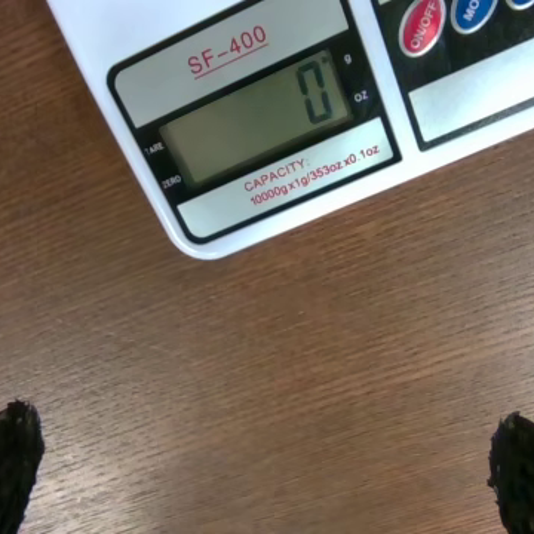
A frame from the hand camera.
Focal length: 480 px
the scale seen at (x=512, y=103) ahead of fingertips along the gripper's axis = 2.8 inches
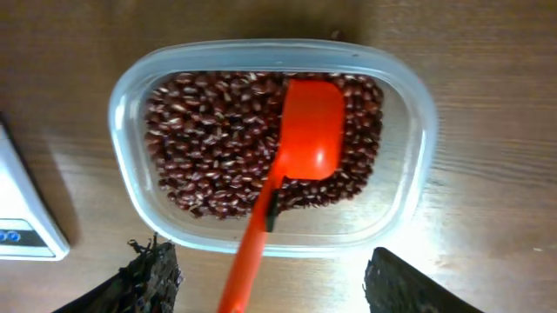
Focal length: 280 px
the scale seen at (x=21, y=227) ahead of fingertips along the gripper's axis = 5.3 inches
